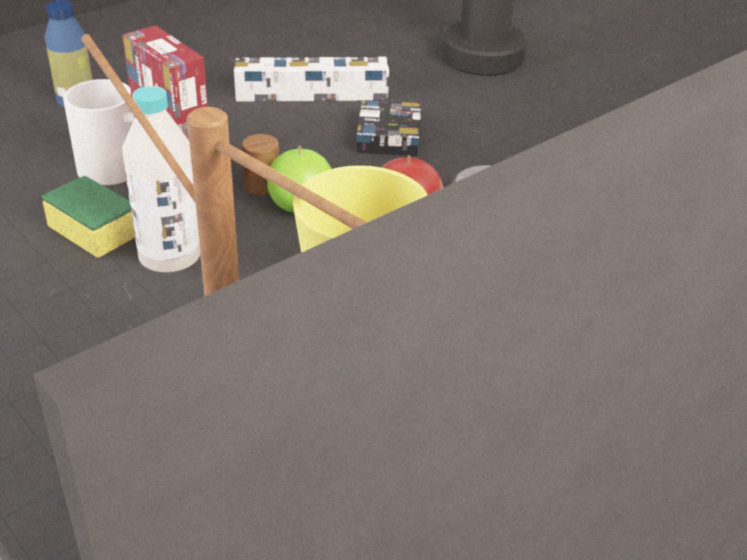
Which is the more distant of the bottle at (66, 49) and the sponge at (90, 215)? the bottle
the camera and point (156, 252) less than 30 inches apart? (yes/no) no
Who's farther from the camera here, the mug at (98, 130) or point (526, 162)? the mug at (98, 130)
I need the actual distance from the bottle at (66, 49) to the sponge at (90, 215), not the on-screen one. 12.3 inches
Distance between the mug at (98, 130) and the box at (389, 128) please 13.3 inches
